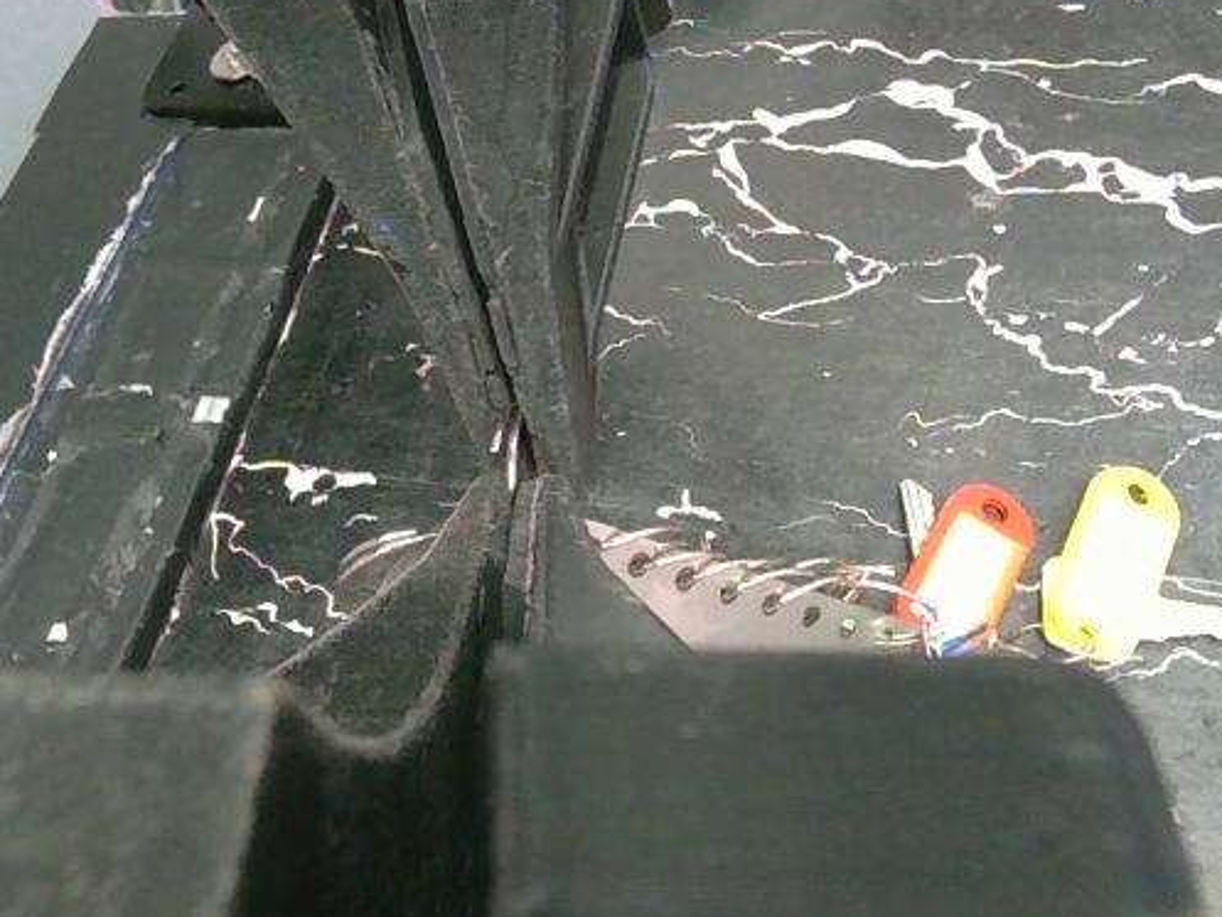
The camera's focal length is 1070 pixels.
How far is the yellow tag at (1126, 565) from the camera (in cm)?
23.2
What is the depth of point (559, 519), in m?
0.120
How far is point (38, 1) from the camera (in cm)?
44.6
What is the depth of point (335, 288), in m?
0.335
